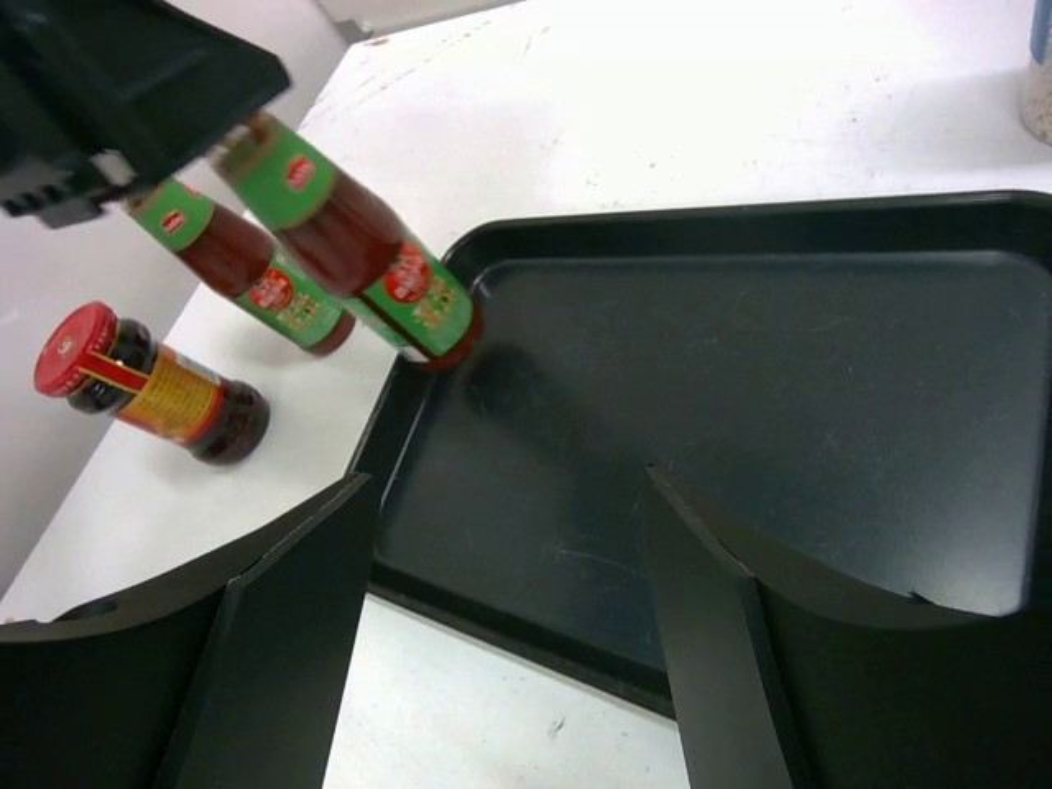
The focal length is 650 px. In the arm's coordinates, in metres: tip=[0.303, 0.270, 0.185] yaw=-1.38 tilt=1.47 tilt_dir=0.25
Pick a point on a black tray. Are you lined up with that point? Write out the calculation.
Black tray: pixel (830, 365)
Going straight down, the gripper lands at: (710, 632)
Gap right in the picture ≈ 0.074 m
Gap up in the picture ≈ 0.107 m
Picture right, in the arm's axes = (cos(yaw), sin(yaw)) = (cos(-1.38), sin(-1.38)) = (0.190, -0.982)
Picture up, in the arm's axes = (-sin(yaw), cos(yaw)) = (0.982, 0.190)
Move = gap right * picture right + gap up * picture up = 0.074 * (0.190, -0.982) + 0.107 * (0.982, 0.190) = (0.119, -0.052) m
Target = tip + move = (0.303, 0.270) + (0.119, -0.052) = (0.422, 0.218) m
Length of the move = sqrt(0.119^2 + (-0.052)^2) = 0.130 m
Lined up (within 0.02 m)? 0.130 >= 0.02, so no
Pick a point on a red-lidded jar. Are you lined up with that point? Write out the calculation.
Red-lidded jar: pixel (101, 362)
Going straight down, the gripper lands at: (710, 632)
Gap right in the picture ≈ -0.308 m
Gap up in the picture ≈ 0.167 m
Picture right, in the arm's axes = (cos(yaw), sin(yaw)) = (cos(-1.38), sin(-1.38)) = (0.190, -0.982)
Picture up, in the arm's axes = (-sin(yaw), cos(yaw)) = (0.982, 0.190)
Move = gap right * picture right + gap up * picture up = -0.308 * (0.190, -0.982) + 0.167 * (0.982, 0.190) = (0.105, 0.334) m
Target = tip + move = (0.303, 0.270) + (0.105, 0.334) = (0.408, 0.604) m
Length of the move = sqrt(0.105^2 + 0.334^2) = 0.350 m
Lined up (within 0.02 m)? 0.350 >= 0.02, so no
